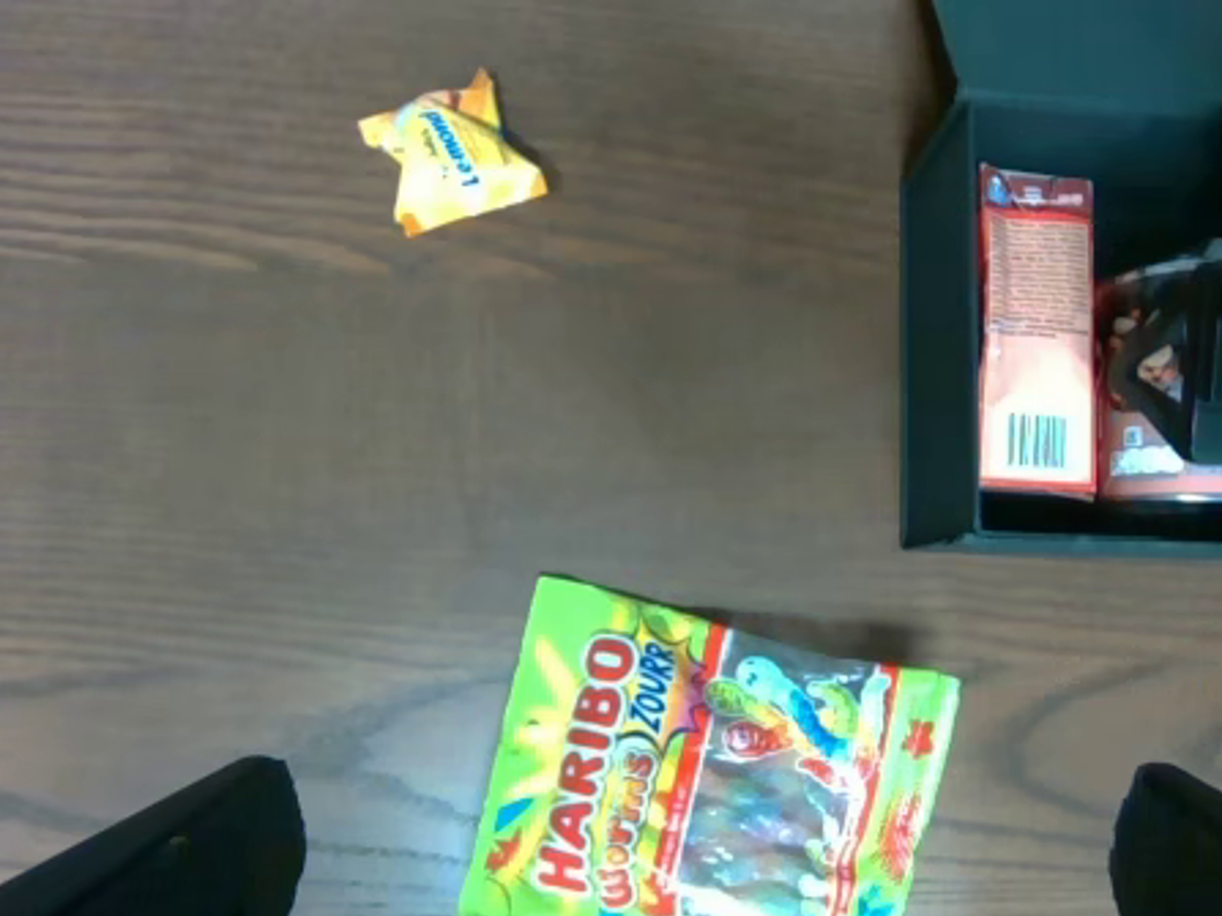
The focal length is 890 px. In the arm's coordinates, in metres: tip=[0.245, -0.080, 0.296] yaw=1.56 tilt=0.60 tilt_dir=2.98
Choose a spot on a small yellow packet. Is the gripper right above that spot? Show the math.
Small yellow packet: pixel (471, 176)
Where the gripper would land: (627, 665)
Offset right in the picture ≈ -0.071 m
Offset up in the picture ≈ 0.208 m
Picture right, in the arm's axes = (cos(yaw), sin(yaw)) = (cos(1.56), sin(1.56)) = (0.011, 1.000)
Picture up, in the arm's axes = (-sin(yaw), cos(yaw)) = (-1.000, 0.011)
Move = offset right × picture right + offset up × picture up = -0.071 × (0.011, 1.000) + 0.208 × (-1.000, 0.011) = (-0.209, -0.069) m
Goal = tip + move = (0.245, -0.080) + (-0.209, -0.069) = (0.036, -0.149) m
Distance to move = √((-0.209)² + (-0.069)²) = 0.220 m
Lined up (within 0.02 m)? 0.220 ≥ 0.02, so no
